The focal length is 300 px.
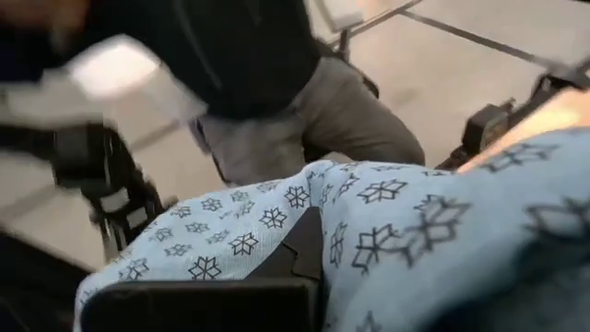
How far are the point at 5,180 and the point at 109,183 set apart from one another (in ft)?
7.800

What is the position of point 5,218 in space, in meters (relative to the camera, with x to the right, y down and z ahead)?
(-1.746, 0.301, 1.773)

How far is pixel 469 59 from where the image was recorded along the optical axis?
6.615 ft

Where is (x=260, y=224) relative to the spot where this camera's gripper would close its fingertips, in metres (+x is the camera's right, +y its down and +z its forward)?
(-0.025, 0.005, 0.014)

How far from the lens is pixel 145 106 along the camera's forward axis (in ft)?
7.370

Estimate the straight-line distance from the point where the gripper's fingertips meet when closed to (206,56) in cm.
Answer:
62.7

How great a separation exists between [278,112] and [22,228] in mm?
1840

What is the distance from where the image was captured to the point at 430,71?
2003 mm

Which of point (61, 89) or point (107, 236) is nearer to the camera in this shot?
point (107, 236)

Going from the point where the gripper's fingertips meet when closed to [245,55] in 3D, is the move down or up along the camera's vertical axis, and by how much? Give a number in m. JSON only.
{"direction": "up", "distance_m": 0.272}

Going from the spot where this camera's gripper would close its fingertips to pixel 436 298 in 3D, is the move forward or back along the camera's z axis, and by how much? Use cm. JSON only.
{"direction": "back", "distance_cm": 7.0}

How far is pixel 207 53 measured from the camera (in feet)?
2.092

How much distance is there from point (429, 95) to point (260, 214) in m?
1.982

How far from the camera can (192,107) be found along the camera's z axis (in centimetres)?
77.2

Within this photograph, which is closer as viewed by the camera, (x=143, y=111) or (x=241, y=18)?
(x=241, y=18)

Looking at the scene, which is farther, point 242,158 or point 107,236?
point 242,158

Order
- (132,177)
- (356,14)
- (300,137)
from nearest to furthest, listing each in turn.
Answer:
(132,177) → (300,137) → (356,14)

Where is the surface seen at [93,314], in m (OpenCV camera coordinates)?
(-0.025, 0.018, 0.036)

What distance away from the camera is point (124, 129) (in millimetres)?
2103

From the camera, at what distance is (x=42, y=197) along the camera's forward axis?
1824mm

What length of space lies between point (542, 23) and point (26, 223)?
3665mm

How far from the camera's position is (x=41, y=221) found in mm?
1691

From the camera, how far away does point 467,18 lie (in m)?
2.385

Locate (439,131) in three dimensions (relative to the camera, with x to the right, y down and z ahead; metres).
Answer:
(0.795, -0.204, 1.651)

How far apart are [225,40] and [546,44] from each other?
2.368 m

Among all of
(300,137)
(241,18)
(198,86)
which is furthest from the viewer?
(300,137)

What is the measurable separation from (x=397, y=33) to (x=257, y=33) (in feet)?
6.859
